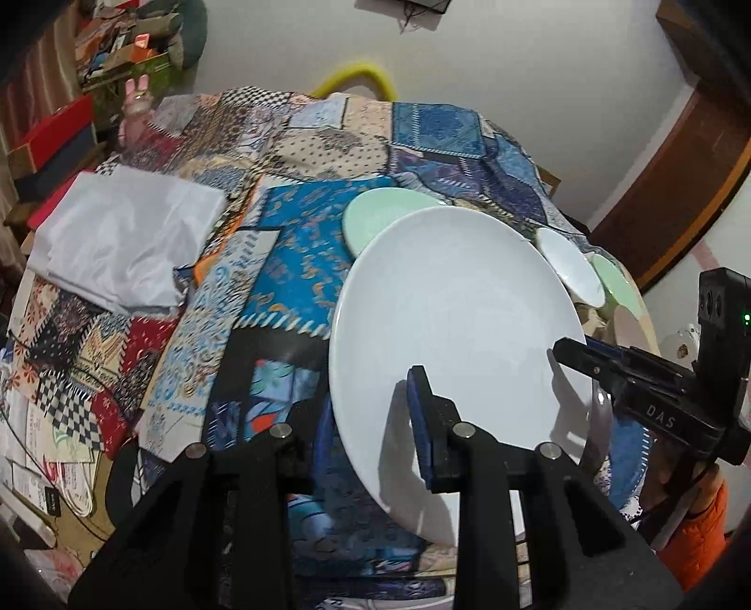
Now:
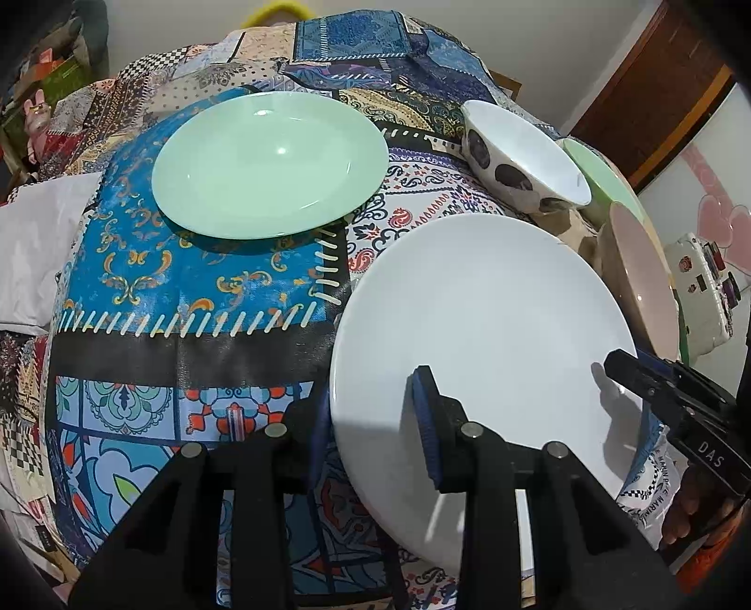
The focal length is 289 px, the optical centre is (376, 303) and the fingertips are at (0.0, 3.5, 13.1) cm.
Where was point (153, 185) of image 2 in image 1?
[348, 243]
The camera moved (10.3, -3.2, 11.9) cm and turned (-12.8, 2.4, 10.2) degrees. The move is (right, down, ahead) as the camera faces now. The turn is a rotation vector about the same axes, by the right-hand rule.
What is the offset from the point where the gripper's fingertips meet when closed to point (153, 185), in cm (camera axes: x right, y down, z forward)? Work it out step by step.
Match in image 1: (348, 243)
Lens distortion: too large to triangulate
Depth ≈ 14.4 cm
Right of the camera ≈ -15.6 cm
Down from the camera ≈ -8.3 cm
From the fingertips = (right, down, depth) − fingertips = (-15.6, -8.3, 14.4) − (0.0, 3.5, 13.1) = (-15.6, -11.8, 1.3) cm
Between the fingers? no
